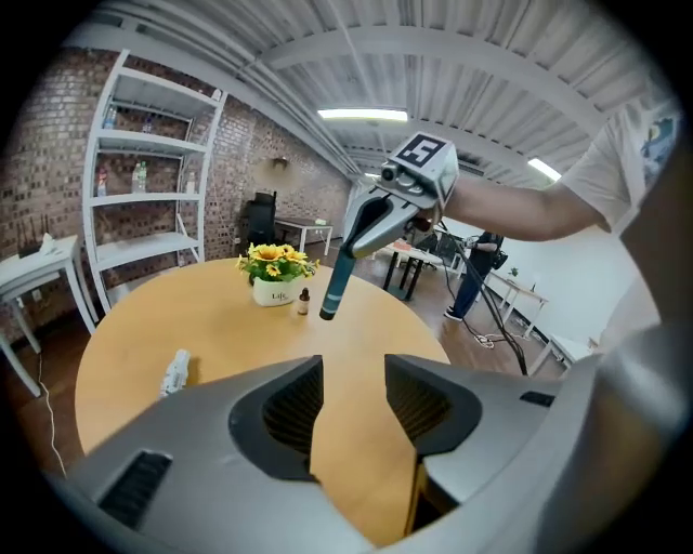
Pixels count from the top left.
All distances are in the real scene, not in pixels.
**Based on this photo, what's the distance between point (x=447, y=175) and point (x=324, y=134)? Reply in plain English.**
Just about 3.80 meters.

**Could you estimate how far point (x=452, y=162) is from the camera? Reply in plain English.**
It's 0.16 meters away.

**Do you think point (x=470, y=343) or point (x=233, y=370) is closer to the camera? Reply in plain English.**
The nearer one is point (x=233, y=370).

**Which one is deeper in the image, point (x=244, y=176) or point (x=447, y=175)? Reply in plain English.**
That's point (x=244, y=176).

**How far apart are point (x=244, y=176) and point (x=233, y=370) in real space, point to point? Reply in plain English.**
About 2.73 meters.

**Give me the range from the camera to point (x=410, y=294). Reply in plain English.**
I'd say 2.55 meters.

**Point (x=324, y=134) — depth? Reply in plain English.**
It's about 2.77 meters away.

